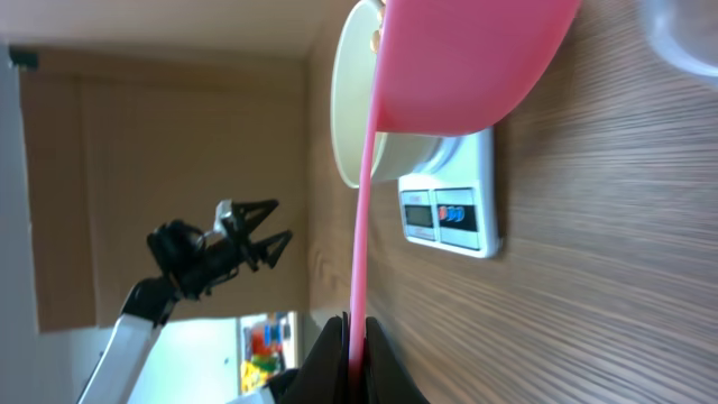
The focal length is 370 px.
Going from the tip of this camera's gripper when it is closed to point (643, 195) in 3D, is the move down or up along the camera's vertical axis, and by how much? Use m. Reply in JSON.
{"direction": "up", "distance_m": 0.038}

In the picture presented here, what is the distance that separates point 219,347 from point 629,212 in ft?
8.95

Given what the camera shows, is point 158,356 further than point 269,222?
Yes

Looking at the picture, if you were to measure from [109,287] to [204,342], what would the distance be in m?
1.65

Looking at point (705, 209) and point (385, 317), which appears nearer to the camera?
point (705, 209)

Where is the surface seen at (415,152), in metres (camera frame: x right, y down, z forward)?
(0.051, -0.041, 0.305)

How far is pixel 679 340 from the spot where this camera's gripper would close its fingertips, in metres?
0.19

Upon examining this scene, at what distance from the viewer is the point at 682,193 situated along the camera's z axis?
0.18m

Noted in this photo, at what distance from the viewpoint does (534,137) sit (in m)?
0.27

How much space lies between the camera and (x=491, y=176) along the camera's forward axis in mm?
304

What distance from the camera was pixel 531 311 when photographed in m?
0.28

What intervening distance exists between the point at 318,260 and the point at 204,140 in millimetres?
480

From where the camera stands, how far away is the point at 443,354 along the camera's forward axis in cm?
39.8

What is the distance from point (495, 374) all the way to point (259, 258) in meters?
0.48

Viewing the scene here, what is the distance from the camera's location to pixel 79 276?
1.00 meters

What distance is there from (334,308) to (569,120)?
27.77 inches

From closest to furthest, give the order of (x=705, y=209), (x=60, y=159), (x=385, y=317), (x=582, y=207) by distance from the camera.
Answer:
(x=705, y=209) → (x=582, y=207) → (x=385, y=317) → (x=60, y=159)

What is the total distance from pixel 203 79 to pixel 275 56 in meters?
0.22

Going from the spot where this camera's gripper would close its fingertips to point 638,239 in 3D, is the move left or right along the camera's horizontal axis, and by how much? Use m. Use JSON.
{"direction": "right", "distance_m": 0.159}

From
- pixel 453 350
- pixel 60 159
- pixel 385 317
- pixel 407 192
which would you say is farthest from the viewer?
pixel 60 159

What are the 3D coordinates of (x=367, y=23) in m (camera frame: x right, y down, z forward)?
(0.012, -0.170, 0.345)

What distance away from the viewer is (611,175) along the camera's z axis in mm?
215

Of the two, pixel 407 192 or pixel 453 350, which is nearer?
pixel 453 350

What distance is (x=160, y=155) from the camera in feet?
3.38

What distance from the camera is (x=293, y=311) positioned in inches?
45.02

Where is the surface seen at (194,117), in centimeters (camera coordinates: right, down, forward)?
(-46.2, -24.3, 104.6)

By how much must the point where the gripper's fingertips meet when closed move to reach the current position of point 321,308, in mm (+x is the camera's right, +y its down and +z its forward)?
(-90, 254, 890)
